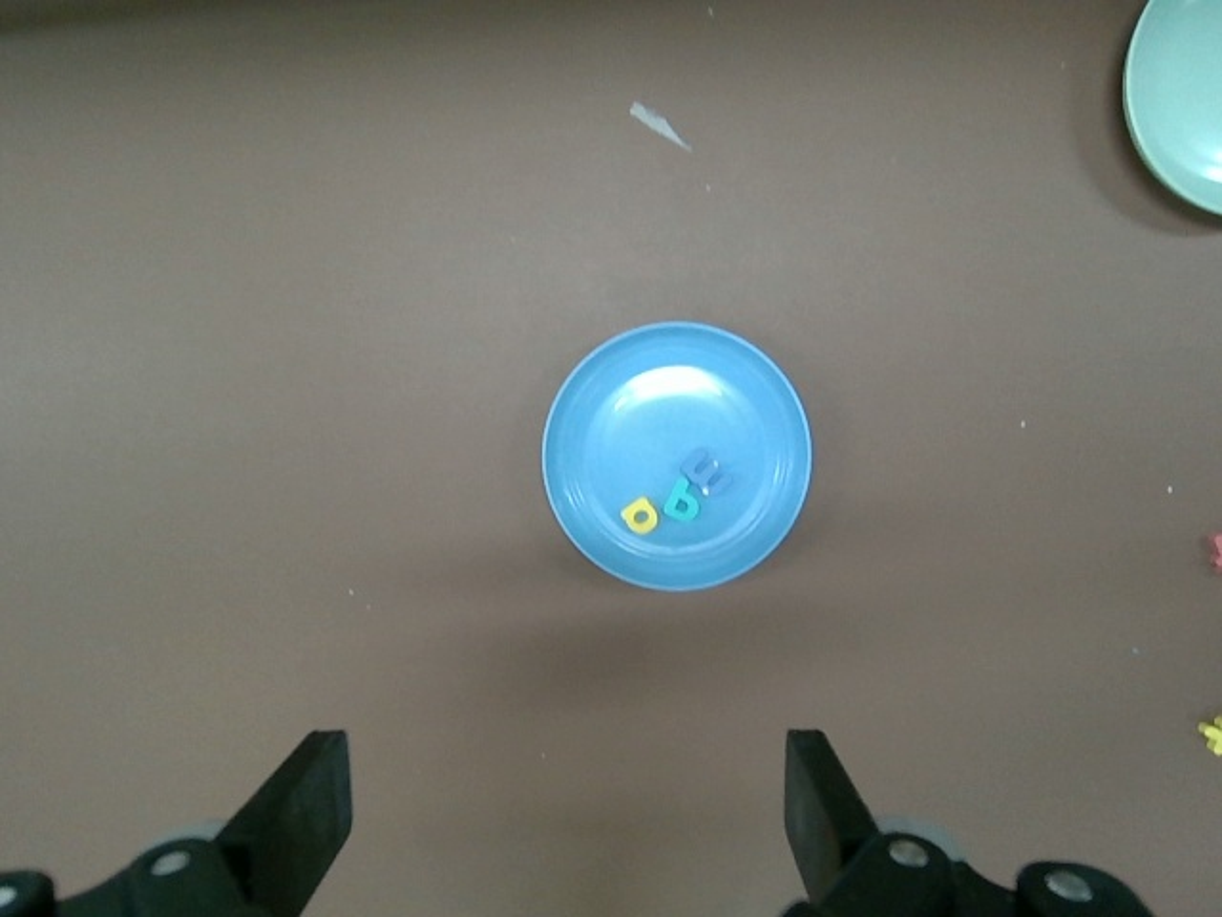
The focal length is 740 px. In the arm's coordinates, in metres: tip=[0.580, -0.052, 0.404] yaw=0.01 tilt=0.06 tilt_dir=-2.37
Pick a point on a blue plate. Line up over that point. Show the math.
Blue plate: pixel (676, 438)
Spot straight below the gripper: (626, 479)
Gap right in the image: about 0.039 m
Gap up in the image: about 0.031 m
Image right, in the arm's axes = (cos(yaw), sin(yaw)) = (cos(0.01), sin(0.01)) = (1.000, 0.010)
Image up, in the arm's axes = (-sin(yaw), cos(yaw)) = (-0.010, 1.000)
Move = gap right * image right + gap up * image up = 0.039 * (1.000, 0.010) + 0.031 * (-0.010, 1.000) = (0.039, 0.031) m
Target = tip + move = (0.580, -0.052) + (0.039, 0.031) = (0.619, -0.021) m
Distance to move = sqrt(0.039^2 + 0.031^2) = 0.050 m
Lined up already (within 0.02 m)? 0.050 >= 0.02, so no
